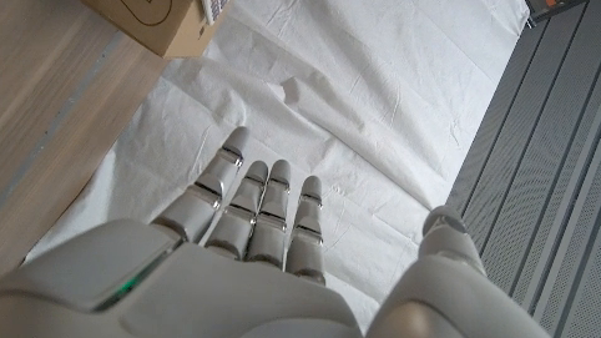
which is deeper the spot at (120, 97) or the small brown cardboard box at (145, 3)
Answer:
The spot at (120, 97)
